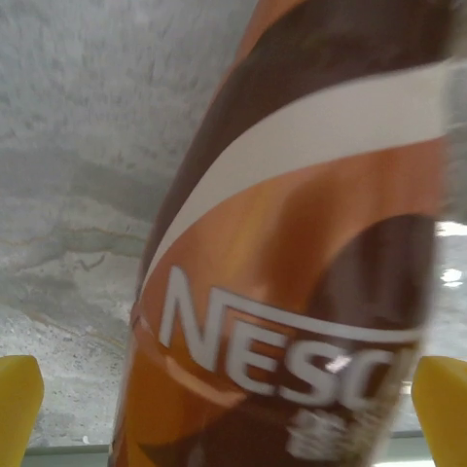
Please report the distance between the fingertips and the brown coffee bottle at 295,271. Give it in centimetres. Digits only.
5
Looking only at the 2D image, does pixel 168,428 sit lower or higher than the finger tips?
lower
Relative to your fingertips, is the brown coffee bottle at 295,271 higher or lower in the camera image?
higher
